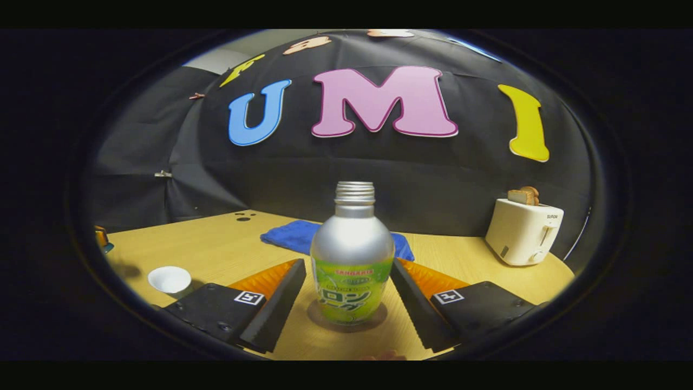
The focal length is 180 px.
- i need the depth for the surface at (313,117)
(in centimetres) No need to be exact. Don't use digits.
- Forty-two centimetres.
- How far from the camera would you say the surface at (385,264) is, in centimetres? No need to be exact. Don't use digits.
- Twelve centimetres.
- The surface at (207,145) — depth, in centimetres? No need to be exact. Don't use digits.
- Fifty-six centimetres.
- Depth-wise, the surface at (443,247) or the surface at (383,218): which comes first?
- The surface at (443,247).
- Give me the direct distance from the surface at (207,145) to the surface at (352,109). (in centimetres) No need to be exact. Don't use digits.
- Sixty-eight centimetres.
